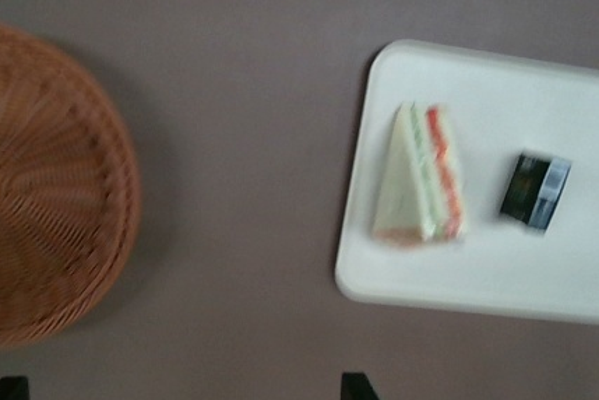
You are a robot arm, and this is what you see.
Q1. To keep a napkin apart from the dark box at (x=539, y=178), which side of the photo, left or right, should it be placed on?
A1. left

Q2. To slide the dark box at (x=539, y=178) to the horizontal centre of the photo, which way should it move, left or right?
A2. left

